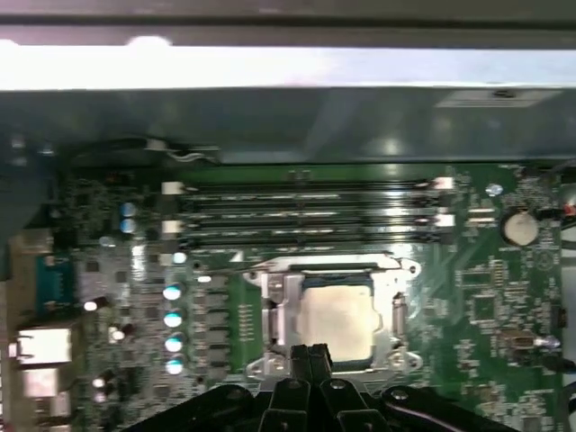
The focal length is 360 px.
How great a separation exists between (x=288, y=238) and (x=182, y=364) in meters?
0.10

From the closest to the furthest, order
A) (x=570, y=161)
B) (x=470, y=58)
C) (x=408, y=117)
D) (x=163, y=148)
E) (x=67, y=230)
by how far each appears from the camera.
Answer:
(x=470, y=58)
(x=408, y=117)
(x=163, y=148)
(x=67, y=230)
(x=570, y=161)

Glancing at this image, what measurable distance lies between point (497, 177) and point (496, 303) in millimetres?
78

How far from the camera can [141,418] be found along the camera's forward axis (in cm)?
20.5

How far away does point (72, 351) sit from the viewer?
179 mm

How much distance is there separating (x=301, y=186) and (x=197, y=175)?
61mm

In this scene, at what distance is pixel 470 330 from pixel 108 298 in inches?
8.55

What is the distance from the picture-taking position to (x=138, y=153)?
0.17 meters

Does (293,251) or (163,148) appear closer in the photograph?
(163,148)

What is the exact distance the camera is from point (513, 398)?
0.720ft

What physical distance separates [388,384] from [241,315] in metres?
0.10

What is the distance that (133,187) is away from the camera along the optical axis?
204 mm

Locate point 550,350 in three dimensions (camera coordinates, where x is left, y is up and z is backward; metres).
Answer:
(-0.164, -0.081, -0.220)

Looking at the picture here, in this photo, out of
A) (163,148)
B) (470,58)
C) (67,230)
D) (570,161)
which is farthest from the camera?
(570,161)

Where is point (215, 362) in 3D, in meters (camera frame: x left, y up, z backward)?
(0.041, -0.081, -0.203)

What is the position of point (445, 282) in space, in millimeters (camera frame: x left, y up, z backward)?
(-96, -37, -216)

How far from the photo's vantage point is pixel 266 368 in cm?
20.8

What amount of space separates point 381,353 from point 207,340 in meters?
0.10

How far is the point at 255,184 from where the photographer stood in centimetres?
20.7

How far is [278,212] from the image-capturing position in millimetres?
208

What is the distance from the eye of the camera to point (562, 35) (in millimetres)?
61

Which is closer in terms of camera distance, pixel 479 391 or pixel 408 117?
pixel 408 117

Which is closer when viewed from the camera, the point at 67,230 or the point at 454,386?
the point at 67,230
